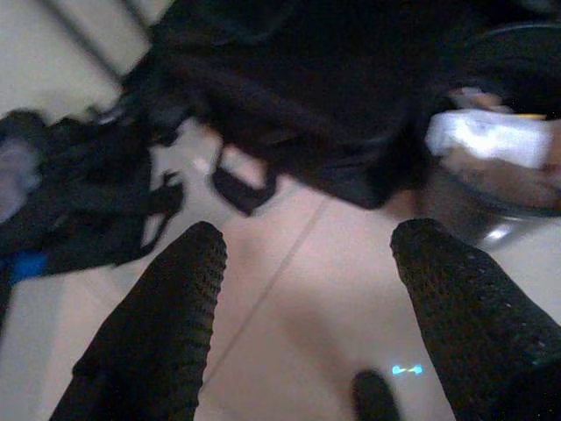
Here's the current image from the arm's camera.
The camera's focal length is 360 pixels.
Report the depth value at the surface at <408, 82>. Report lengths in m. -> about 0.457 m
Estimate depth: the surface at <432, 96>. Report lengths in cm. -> about 46.8 cm
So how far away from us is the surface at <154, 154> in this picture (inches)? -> about 31.8 in
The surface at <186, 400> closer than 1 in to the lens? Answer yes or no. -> no
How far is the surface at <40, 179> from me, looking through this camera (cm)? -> about 48.8 cm
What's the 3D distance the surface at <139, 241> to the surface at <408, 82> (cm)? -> about 54.1 cm
